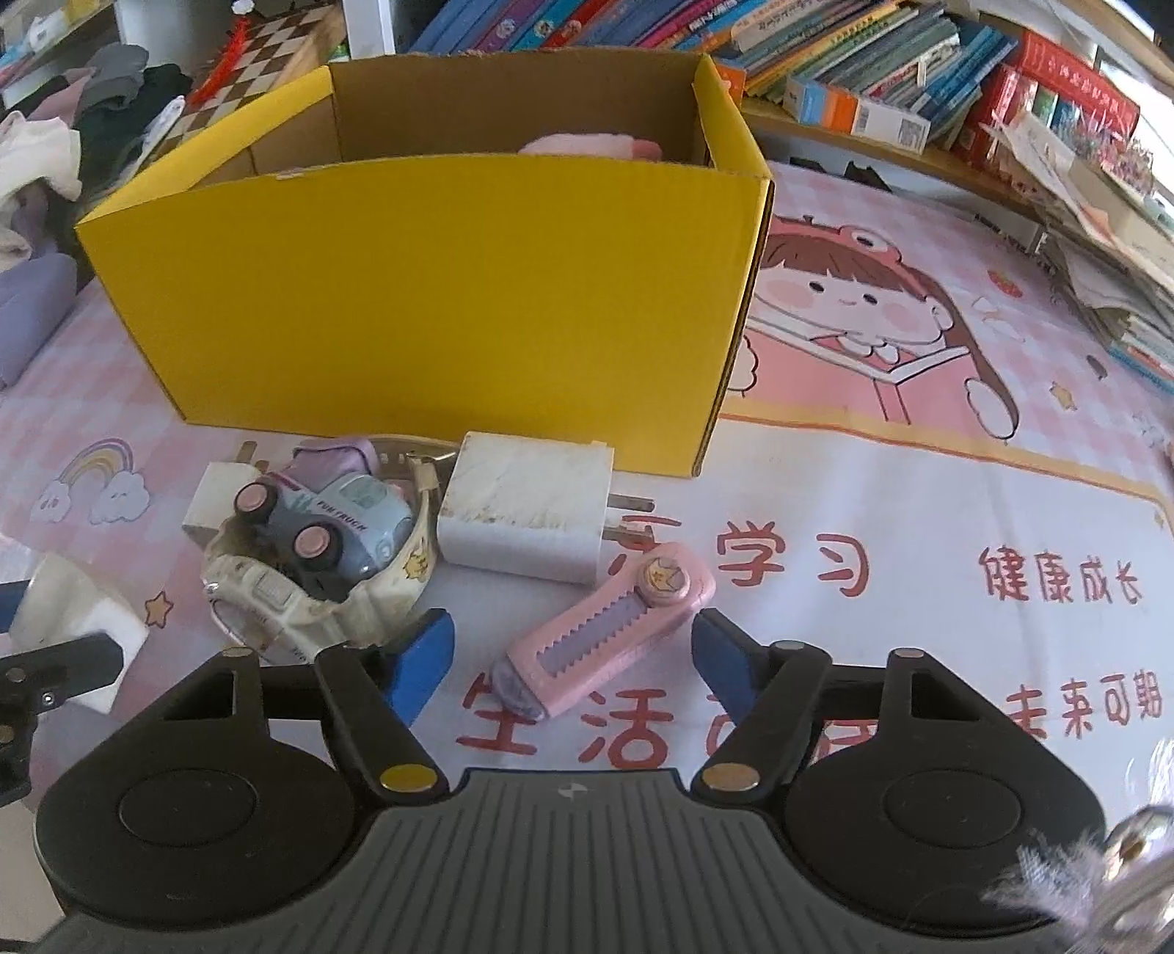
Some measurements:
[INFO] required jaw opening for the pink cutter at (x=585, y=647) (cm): 2.4
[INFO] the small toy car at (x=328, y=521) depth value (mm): 144
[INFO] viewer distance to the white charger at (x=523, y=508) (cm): 16.5
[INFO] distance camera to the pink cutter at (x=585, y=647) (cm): 15.3
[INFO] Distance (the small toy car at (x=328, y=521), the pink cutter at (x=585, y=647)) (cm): 8.1
